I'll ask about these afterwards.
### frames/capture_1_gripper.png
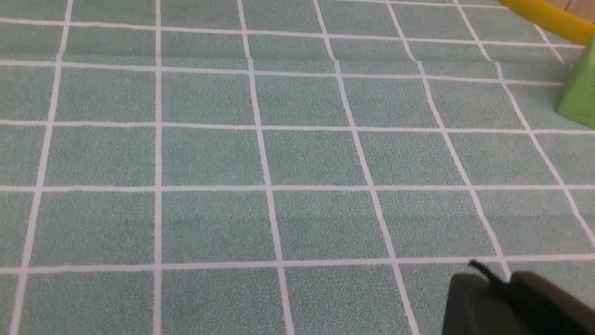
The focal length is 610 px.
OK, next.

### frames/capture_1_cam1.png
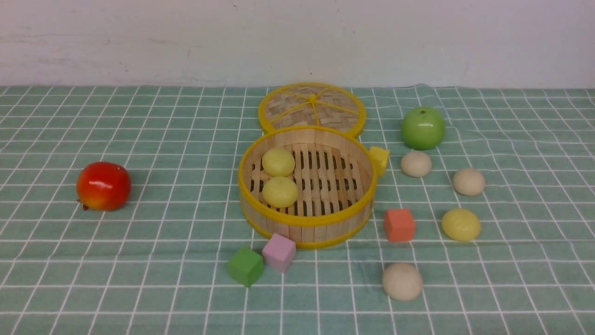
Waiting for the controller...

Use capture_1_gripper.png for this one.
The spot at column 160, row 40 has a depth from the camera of 321 millimetres.
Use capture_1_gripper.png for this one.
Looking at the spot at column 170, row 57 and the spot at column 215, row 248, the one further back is the spot at column 170, row 57.
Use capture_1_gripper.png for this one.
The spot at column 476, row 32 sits 379 millimetres from the camera.
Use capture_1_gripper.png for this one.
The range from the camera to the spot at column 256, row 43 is 334 millimetres.
